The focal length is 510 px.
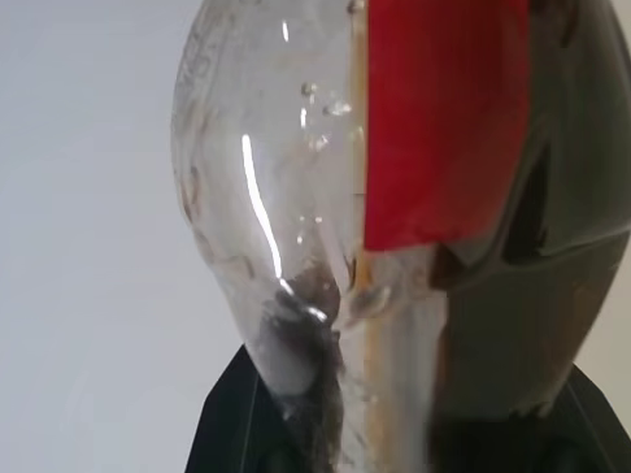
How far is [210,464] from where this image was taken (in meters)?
0.061

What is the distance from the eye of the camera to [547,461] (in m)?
0.067

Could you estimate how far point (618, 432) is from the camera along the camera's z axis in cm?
6.6

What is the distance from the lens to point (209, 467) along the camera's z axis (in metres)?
0.061

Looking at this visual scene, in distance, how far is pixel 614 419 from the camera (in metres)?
0.068

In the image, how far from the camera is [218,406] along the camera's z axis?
0.068 metres

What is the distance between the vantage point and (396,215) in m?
0.061
